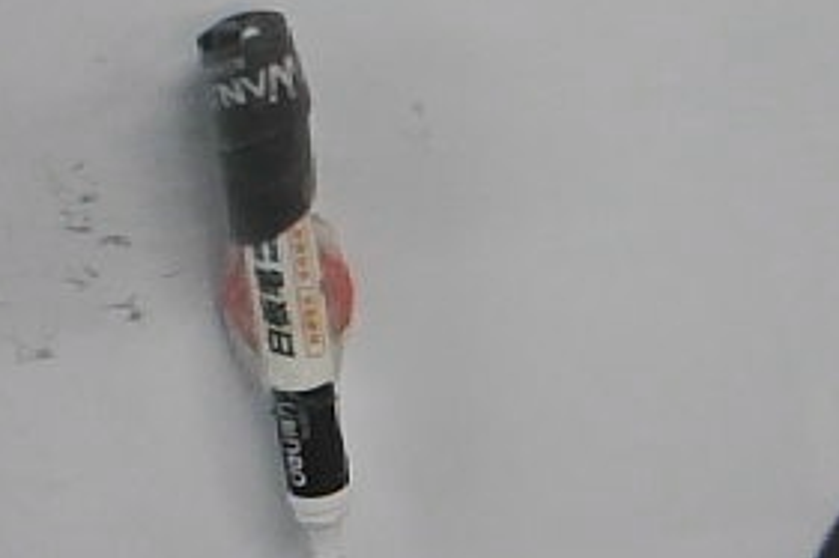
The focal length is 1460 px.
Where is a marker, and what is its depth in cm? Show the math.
Location: (288, 279)
Edges: (222, 308), (350, 297)
Size in the image = √((350 − 222)² + (308 − 297)²) = 128 px
Actual size ≈ 2.9 cm
Depth = focal length × actual size / size in the image = 1460 × 2.9 / 128 = 33.1 cm
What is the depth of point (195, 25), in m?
0.314
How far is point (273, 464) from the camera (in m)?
0.359
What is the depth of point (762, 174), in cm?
34.9
